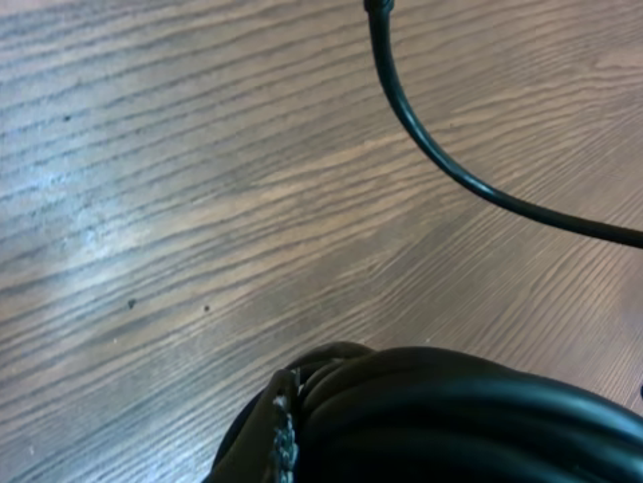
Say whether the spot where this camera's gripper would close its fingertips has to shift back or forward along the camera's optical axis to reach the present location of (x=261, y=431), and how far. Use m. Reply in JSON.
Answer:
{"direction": "back", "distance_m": 0.028}

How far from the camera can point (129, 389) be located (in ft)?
0.62

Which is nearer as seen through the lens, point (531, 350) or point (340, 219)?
point (340, 219)

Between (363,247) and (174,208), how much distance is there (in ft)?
0.39

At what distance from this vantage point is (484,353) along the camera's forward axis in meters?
0.34

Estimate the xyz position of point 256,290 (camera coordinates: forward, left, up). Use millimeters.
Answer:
(227, 34, -25)

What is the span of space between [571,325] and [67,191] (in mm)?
437

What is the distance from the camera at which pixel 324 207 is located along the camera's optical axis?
25.4cm

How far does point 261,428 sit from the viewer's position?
2.66 inches

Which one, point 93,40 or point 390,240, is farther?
point 390,240

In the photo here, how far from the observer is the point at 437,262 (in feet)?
1.01

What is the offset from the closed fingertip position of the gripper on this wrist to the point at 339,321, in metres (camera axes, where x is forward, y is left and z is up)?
(0.162, -0.011, -0.013)

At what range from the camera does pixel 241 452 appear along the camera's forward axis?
0.06 metres

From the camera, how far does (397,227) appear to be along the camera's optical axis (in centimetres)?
28.7

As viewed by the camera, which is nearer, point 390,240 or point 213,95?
point 213,95

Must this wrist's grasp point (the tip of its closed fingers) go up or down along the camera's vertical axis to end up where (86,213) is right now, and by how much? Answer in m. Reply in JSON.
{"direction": "up", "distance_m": 0.045}

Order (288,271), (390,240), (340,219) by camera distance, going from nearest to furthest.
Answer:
1. (288,271)
2. (340,219)
3. (390,240)

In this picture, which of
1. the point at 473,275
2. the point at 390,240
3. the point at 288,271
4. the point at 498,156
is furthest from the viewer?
the point at 498,156

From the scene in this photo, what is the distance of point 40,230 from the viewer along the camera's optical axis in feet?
0.56

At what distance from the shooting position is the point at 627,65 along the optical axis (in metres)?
0.53

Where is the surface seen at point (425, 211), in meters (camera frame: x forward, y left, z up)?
(0.303, -0.072, 0.021)

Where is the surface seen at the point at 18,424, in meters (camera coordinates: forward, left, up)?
(0.166, 0.117, -0.070)

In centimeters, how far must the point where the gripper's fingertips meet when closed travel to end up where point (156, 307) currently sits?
12.6

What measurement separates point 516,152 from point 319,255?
0.23 meters

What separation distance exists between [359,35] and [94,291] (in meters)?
0.21

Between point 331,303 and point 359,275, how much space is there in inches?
1.05

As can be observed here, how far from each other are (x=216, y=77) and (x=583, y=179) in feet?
1.30
